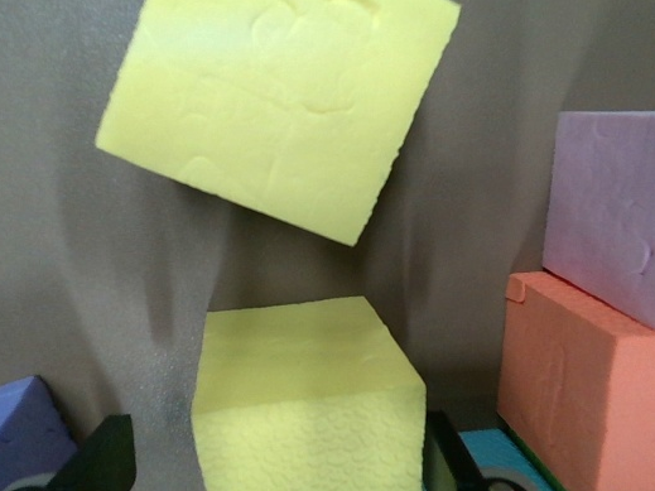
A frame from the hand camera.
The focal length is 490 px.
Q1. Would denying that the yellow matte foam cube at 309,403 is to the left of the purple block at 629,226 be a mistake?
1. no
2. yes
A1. 2.

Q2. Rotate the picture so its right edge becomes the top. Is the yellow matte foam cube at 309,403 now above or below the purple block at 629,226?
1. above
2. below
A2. 2.

